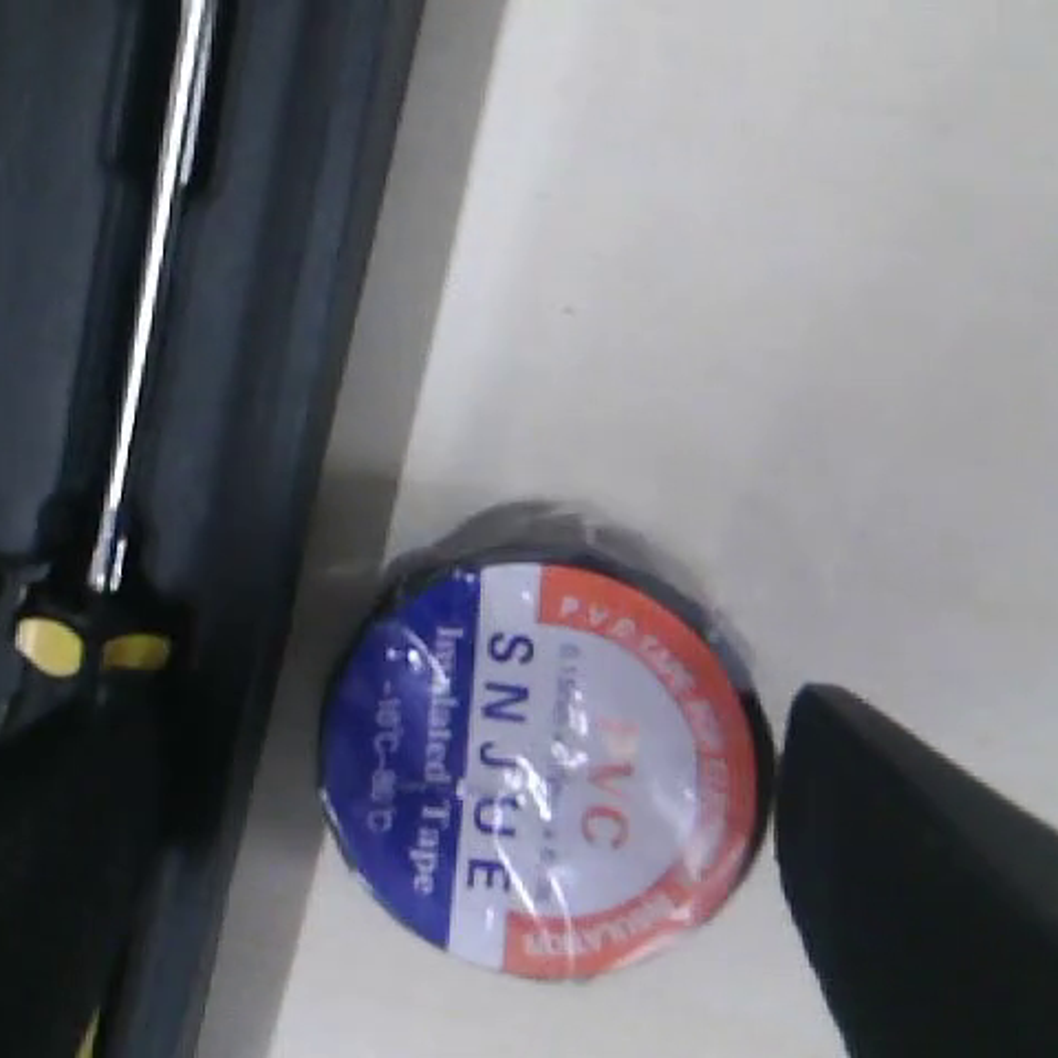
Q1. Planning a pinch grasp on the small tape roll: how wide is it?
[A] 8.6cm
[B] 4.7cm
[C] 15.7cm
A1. [B]

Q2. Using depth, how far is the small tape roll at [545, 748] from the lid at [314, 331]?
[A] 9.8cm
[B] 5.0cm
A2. [B]

